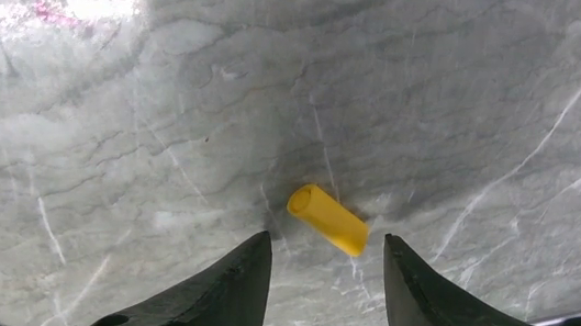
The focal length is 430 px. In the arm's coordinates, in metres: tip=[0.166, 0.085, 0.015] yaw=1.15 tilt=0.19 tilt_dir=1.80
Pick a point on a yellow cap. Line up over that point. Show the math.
Yellow cap: pixel (327, 217)
Spot straight below the gripper: (325, 244)
Gap right in the image: about 0.001 m
Gap up in the image: about 0.012 m
Image right, in the arm's axes = (cos(yaw), sin(yaw)) = (cos(1.15), sin(1.15)) = (0.408, 0.913)
Image up, in the arm's axes = (-sin(yaw), cos(yaw)) = (-0.913, 0.408)
Move = gap right * image right + gap up * image up = 0.001 * (0.408, 0.913) + 0.012 * (-0.913, 0.408) = (-0.011, 0.006) m
New position = tip + move = (0.166, 0.085) + (-0.011, 0.006) = (0.155, 0.091) m
Length of the move = sqrt((-0.011)^2 + 0.006^2) = 0.013 m
Lined up before moving (within 0.02 m)? 0.013 < 0.02, so yes
